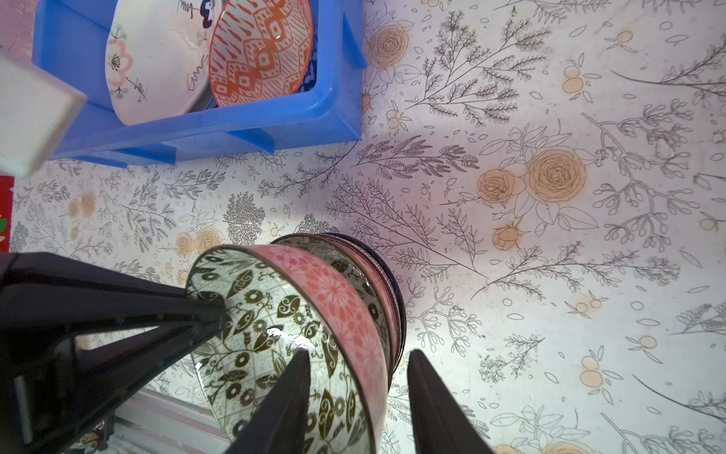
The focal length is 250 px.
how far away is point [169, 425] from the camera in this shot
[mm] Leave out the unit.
318
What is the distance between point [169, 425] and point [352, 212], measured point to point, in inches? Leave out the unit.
13.6
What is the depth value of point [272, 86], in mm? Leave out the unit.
267
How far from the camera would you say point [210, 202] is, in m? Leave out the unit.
0.314
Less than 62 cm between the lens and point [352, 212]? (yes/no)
Yes.
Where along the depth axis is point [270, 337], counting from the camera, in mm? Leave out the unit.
164
